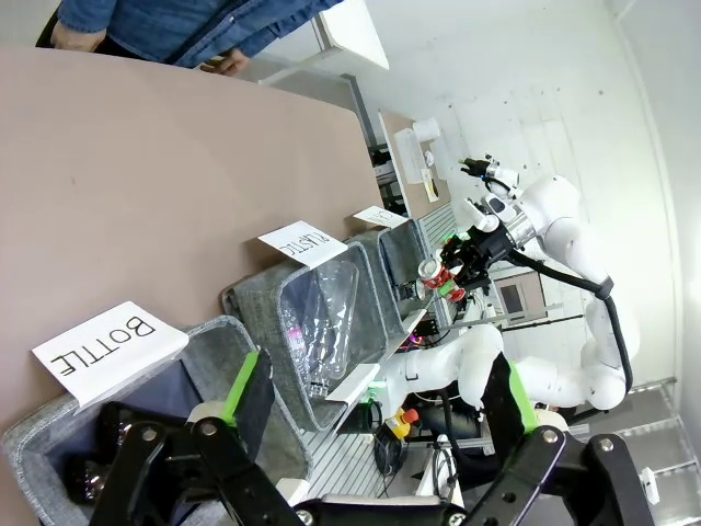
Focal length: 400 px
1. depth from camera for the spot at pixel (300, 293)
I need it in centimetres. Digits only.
68.2
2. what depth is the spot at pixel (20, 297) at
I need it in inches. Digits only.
11.0
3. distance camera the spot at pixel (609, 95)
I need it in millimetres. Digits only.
2641
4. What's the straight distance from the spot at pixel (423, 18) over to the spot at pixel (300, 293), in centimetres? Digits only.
336.8
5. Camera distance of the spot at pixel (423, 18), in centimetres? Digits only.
303.7
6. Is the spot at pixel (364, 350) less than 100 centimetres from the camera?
Yes
